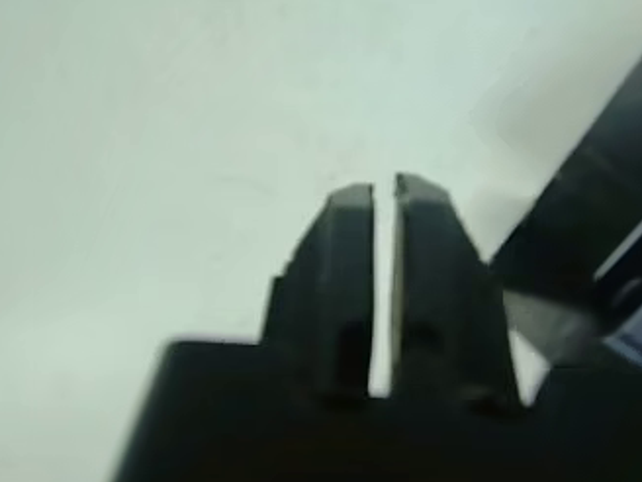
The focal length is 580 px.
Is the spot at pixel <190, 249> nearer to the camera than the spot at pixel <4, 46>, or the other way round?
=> The spot at pixel <190, 249>
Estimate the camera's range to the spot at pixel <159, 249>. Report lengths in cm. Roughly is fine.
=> ~22 centimetres
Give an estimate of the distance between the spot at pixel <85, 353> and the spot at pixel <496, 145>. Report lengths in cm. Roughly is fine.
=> ~23 centimetres
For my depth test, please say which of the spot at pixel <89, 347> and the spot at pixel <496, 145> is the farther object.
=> The spot at pixel <89, 347>
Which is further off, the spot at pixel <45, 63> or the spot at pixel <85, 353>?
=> The spot at pixel <85, 353>
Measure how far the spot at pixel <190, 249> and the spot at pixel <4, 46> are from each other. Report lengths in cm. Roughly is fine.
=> ~14 centimetres
